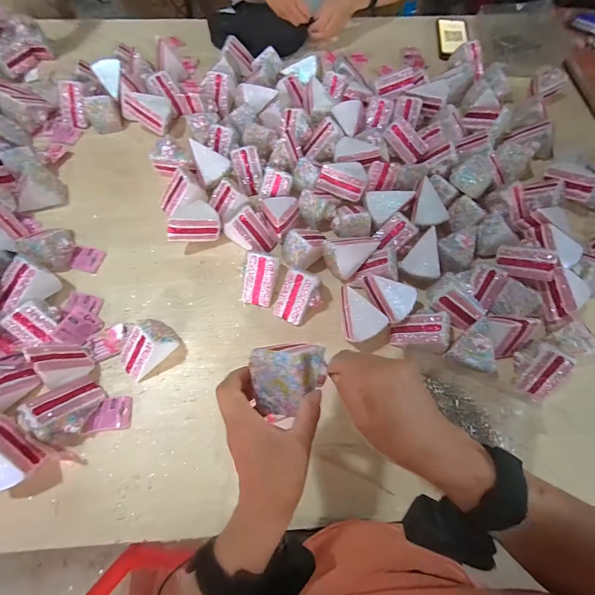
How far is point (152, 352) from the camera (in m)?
0.470
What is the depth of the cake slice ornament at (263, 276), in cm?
54.8
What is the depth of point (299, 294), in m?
0.503
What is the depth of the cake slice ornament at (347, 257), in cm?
57.0
